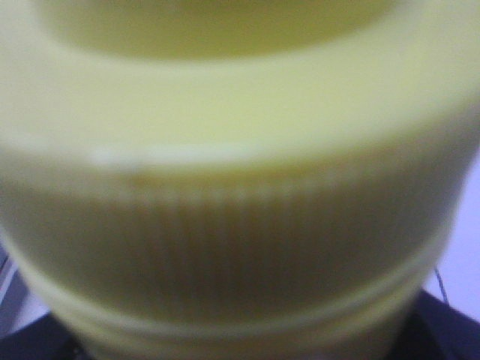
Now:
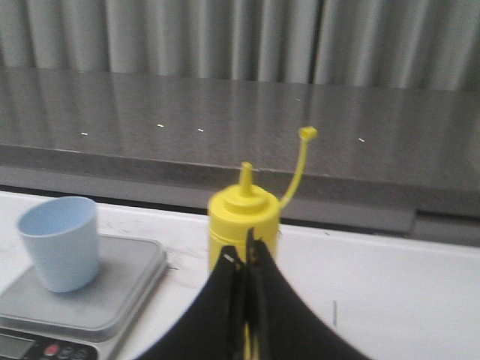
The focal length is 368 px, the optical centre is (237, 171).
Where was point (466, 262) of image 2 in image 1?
out of view
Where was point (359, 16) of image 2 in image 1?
out of view
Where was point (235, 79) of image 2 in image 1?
out of view
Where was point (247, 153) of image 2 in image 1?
out of view
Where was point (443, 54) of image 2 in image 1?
out of view
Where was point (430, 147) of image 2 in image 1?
out of view
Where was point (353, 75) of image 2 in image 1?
out of view
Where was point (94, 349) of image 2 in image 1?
out of view
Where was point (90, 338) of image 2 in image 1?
out of view
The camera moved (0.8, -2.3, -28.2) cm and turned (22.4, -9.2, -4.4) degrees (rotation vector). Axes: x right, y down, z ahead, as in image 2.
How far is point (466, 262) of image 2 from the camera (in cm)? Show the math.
Same point in image 1: out of view, so can't triangulate
Depth ≈ 50.0 cm
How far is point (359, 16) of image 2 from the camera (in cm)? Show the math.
Same point in image 1: out of view, so can't triangulate
Depth ≈ 102.9 cm
